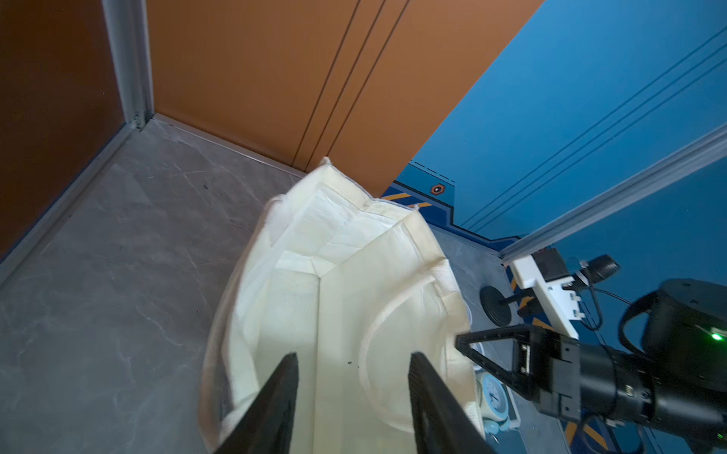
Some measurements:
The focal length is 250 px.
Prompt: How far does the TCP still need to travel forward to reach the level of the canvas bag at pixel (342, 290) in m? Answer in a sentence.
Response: Ignoring sideways offset, the canvas bag is ahead of the fingertips along the gripper's axis by 0.289m.

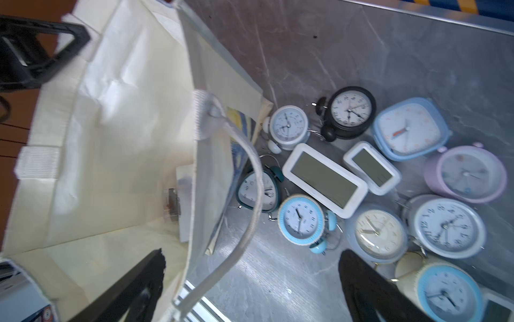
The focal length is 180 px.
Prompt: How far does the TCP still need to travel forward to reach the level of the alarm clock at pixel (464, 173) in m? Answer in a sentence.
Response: Ignoring sideways offset, the alarm clock at pixel (464, 173) is ahead of the fingertips along the gripper's axis by 0.187m.

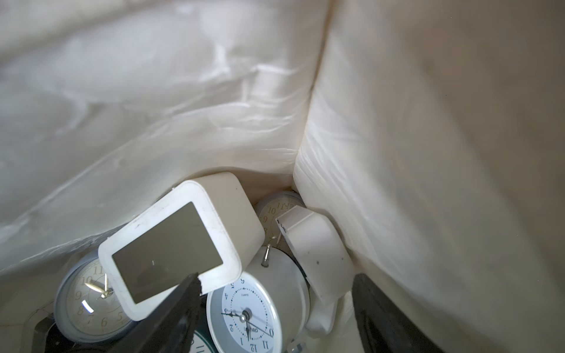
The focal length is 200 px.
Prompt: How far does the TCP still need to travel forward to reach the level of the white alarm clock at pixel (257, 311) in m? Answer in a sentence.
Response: Ignoring sideways offset, the white alarm clock at pixel (257, 311) is ahead of the fingertips along the gripper's axis by 0.029m.

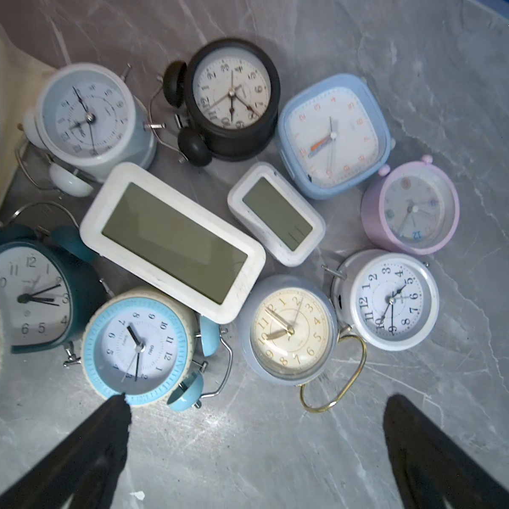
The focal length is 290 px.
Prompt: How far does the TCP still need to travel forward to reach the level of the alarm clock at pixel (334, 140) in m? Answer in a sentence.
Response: Ignoring sideways offset, the alarm clock at pixel (334, 140) is ahead of the fingertips along the gripper's axis by 0.215m.

